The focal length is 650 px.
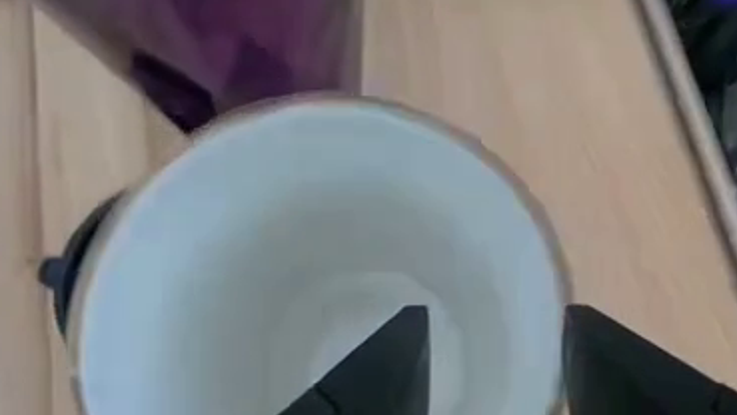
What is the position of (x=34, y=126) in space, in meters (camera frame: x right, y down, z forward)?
(-0.210, -0.051, 0.439)

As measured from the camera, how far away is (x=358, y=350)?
3.39 inches

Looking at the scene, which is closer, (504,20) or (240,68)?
(240,68)

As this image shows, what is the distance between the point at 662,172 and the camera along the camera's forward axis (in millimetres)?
261

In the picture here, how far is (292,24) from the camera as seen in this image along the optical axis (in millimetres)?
160

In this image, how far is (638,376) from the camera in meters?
0.074

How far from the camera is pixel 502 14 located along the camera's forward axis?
0.949 ft

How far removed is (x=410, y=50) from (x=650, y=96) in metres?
0.107

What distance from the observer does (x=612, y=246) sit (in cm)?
25.2

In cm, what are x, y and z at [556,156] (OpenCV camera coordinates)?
(7.9, -2.1, 26.6)

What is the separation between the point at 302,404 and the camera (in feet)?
0.232

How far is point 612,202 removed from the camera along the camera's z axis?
0.848 feet

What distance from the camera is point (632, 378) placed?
0.074 metres

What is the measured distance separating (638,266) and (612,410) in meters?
0.185

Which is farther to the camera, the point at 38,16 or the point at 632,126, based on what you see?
the point at 38,16

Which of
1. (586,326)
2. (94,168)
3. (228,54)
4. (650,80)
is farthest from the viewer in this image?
(94,168)

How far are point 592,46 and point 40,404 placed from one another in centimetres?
35.1

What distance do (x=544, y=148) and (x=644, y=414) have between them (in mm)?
207

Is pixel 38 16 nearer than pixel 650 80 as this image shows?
No

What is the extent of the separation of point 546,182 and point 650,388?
0.650ft

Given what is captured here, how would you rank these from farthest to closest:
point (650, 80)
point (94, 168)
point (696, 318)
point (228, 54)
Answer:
point (94, 168) > point (650, 80) > point (696, 318) > point (228, 54)

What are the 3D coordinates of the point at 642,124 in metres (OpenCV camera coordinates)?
(0.118, -0.036, 0.269)

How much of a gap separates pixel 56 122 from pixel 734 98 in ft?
3.577
